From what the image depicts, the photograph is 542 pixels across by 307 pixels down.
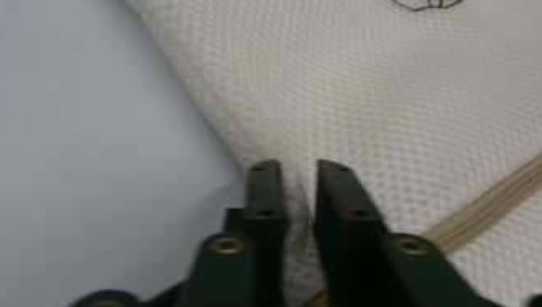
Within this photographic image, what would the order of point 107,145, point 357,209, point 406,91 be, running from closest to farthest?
point 357,209 → point 107,145 → point 406,91

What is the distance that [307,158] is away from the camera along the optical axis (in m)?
0.120

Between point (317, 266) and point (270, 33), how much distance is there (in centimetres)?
9.8

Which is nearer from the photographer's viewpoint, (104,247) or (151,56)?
(104,247)

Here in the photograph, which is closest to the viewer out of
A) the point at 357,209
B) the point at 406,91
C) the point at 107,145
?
the point at 357,209

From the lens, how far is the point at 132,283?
95 millimetres

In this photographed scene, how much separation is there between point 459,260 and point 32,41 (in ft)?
0.556

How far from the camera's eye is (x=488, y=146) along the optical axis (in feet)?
0.491

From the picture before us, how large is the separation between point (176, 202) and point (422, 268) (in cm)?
7.4

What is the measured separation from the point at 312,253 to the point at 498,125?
118 millimetres

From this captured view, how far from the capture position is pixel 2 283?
0.291 feet

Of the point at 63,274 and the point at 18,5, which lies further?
the point at 18,5

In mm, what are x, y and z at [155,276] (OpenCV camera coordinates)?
(-32, 34, 97)

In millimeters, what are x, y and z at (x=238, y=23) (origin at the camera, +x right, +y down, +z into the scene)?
(-13, -51, 142)

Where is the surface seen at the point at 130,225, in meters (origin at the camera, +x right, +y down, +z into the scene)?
(-0.042, 0.021, 0.103)

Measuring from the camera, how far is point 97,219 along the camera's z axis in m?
0.102

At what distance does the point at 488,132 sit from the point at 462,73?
35 millimetres

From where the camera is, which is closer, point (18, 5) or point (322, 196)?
point (322, 196)

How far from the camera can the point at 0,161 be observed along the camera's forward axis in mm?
106

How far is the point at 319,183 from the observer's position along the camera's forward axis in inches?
3.69

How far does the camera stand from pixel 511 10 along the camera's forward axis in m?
0.210

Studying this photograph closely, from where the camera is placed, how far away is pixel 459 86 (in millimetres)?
169

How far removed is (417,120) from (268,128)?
6.9 centimetres
